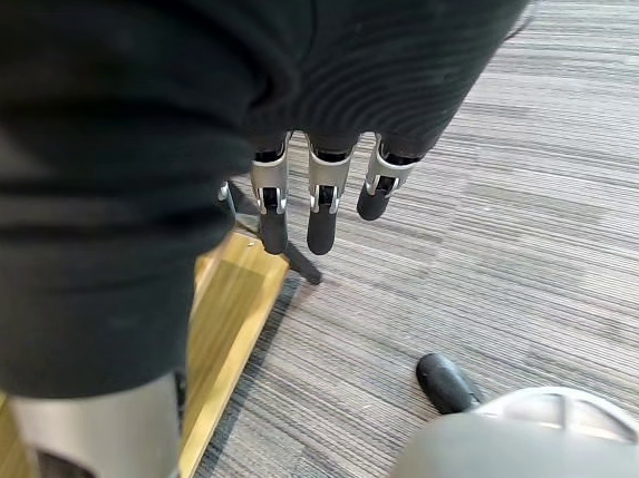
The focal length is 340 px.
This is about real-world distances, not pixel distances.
**Distance between the point at 476,15 and the point at 602,223 please
Tell me briefly.**
It comes to 62.0 cm.

**Of the point at 631,363 and the point at 484,158, is the latter farther from the camera? Return a boolean.**
true

**At what distance from the camera does the point at 394,429 appear? Tell me briefly.**
The point at 394,429 sits about 50.8 cm away.

**Give me the depth of the point at 327,401. Tell me briefly.**
55.2 cm.

**Checking: how far is the point at 476,15 from my camera right now? Tell me briefly.**
Depth: 5.7 cm.

